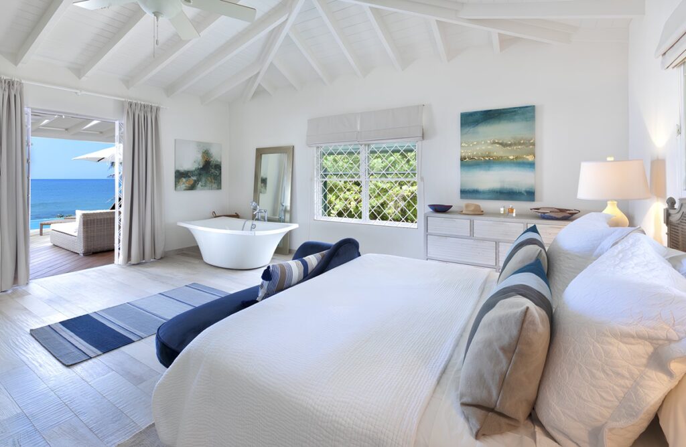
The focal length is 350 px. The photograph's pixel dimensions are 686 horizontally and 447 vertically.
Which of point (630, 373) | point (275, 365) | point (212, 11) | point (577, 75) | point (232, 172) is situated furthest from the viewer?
point (232, 172)

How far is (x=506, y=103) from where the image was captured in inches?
153

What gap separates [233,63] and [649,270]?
5.28m

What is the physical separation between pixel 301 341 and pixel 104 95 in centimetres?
497

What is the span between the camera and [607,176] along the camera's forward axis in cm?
245

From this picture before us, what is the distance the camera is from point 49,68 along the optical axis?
4133 millimetres

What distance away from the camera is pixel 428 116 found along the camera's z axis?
4.36 meters

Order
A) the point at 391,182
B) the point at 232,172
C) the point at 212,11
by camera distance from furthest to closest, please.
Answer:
1. the point at 232,172
2. the point at 391,182
3. the point at 212,11

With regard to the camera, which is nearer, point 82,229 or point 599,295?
point 599,295

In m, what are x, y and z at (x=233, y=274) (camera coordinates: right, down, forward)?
(-1.39, 0.64, 4.45)

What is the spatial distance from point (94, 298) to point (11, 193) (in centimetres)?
152

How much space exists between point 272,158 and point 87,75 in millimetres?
2577

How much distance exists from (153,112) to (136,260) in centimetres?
214

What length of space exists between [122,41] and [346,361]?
14.2 ft

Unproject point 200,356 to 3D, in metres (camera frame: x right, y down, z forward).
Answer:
(-0.50, 0.46, 1.22)

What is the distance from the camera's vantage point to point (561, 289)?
4.40 ft

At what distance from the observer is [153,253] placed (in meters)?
5.17

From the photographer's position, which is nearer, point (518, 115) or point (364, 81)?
point (518, 115)

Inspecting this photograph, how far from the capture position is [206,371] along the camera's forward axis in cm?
117

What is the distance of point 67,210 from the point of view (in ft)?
40.8

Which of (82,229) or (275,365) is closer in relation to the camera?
(275,365)

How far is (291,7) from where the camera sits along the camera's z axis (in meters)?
3.60

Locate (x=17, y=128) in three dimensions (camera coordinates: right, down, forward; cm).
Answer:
(-351, -102, 378)
